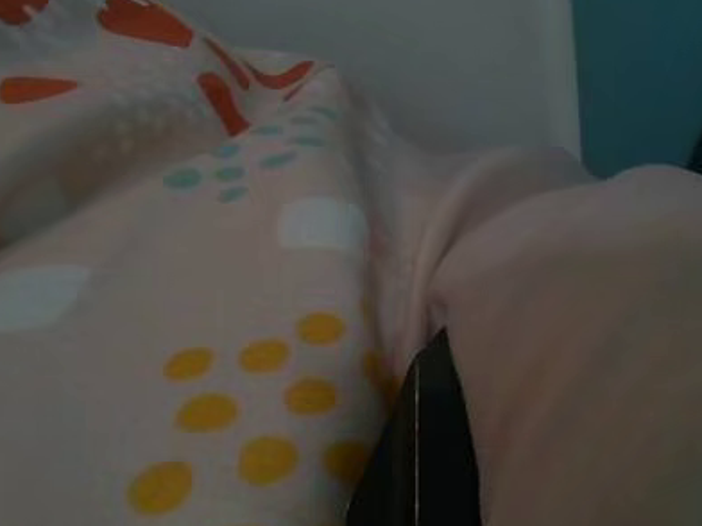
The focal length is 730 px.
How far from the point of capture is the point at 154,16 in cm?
18.0

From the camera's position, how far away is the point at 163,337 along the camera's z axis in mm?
97

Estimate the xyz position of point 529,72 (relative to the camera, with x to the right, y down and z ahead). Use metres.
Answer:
(0.092, -0.098, 0.365)

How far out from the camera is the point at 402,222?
12.3cm

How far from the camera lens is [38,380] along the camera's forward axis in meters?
0.09

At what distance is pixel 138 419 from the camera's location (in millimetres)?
88

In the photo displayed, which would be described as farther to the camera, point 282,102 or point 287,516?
point 282,102

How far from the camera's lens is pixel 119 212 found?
0.12 m

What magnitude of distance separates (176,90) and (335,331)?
0.247 ft

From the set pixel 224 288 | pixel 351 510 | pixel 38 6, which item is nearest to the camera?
pixel 351 510

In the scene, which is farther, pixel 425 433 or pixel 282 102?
pixel 282 102

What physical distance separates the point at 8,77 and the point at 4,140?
3.1 cm

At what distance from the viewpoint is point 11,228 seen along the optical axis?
113mm

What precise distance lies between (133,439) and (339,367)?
2.5 cm

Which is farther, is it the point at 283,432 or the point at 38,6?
the point at 38,6

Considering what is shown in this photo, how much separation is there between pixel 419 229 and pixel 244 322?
1.44 inches

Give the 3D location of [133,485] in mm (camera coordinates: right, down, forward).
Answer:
(-23, 24, 82)

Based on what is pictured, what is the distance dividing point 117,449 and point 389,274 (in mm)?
46

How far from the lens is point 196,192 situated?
12.5 cm

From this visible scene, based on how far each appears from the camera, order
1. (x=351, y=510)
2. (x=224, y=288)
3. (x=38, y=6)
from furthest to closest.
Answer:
(x=38, y=6), (x=224, y=288), (x=351, y=510)

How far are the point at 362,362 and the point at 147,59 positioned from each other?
97mm

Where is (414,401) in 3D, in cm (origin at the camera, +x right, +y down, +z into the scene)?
(0.7, 1.5, 7.8)

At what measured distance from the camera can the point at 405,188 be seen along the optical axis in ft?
0.43
